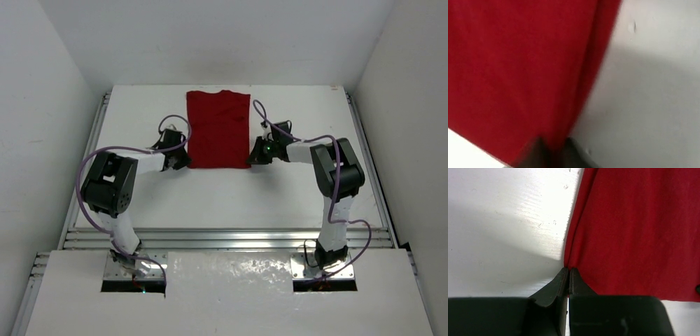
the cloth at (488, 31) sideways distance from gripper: Left 0.036m.
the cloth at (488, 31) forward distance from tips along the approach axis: 0.053m.
